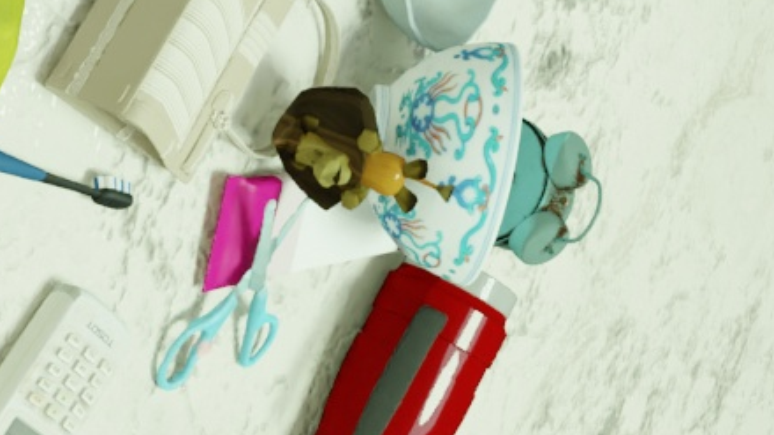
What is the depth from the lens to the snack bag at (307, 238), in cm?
96.9
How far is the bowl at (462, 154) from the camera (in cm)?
94.1
